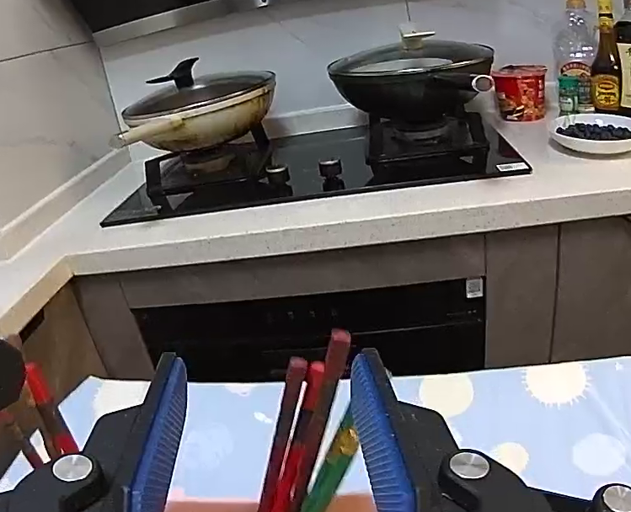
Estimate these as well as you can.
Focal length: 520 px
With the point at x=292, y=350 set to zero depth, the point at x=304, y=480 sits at -65 cm.
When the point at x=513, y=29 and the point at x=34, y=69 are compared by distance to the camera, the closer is the point at x=34, y=69.
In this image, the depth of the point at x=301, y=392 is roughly 22 cm.
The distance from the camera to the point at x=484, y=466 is 8 cm.
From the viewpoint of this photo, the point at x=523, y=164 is 80 cm away.
